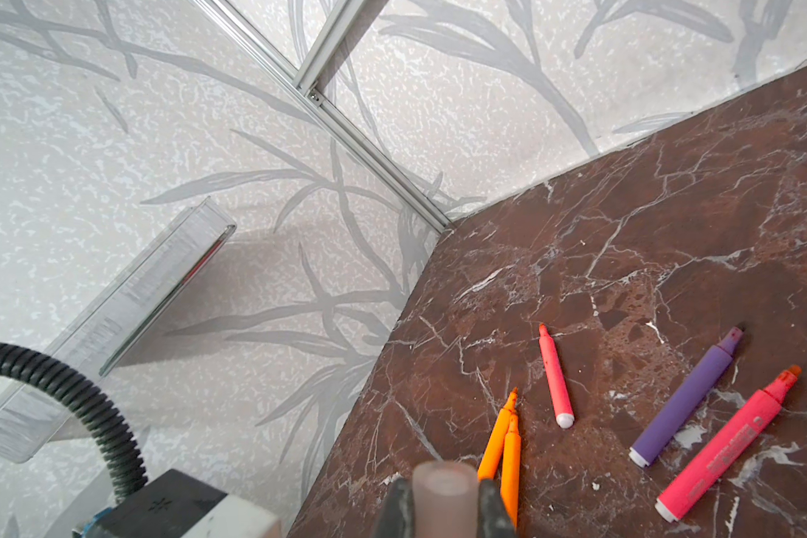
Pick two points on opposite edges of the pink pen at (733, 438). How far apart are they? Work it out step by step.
Physical span ~ 12.4 cm
Endpoints: (662, 516), (799, 367)
Apparent span = sqrt((799 - 662)**2 + (516 - 367)**2) = 202 px
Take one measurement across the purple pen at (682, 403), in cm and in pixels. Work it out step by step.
Physical span ~ 12.1 cm
Endpoints: (635, 463), (743, 326)
Apparent span = sqrt((743 - 635)**2 + (463 - 326)**2) = 174 px
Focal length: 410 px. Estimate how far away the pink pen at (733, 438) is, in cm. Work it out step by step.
Depth = focal length * physical span / apparent span = 410 * 12.4 / 202 = 25.2 cm
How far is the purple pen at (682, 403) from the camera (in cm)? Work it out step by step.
Depth = focal length * physical span / apparent span = 410 * 12.1 / 174 = 28.5 cm
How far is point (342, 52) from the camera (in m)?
0.715
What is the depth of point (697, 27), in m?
0.462
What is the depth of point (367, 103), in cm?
78.2
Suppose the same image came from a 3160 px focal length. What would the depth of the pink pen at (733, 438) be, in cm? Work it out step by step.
Depth = focal length * physical span / apparent span = 3160 * 12.4 / 202 = 194.0 cm
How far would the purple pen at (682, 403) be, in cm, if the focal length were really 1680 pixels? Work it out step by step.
Depth = focal length * physical span / apparent span = 1680 * 12.1 / 174 = 116.8 cm
